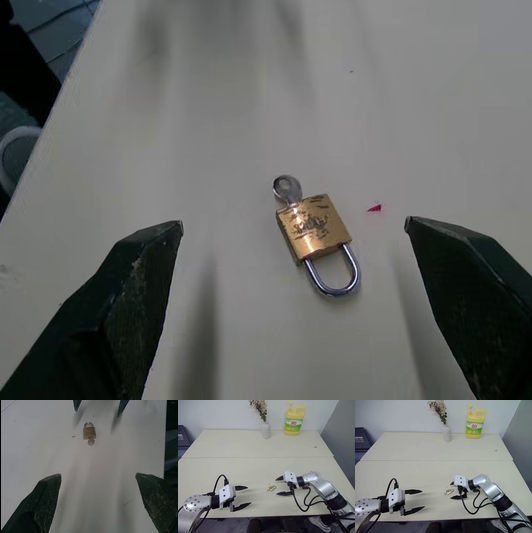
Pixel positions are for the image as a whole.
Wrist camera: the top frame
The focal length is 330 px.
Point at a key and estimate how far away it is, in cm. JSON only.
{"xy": [286, 188], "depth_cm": 15.1}
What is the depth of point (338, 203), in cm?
14.6
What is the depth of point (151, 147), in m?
0.169
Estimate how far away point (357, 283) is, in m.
0.125
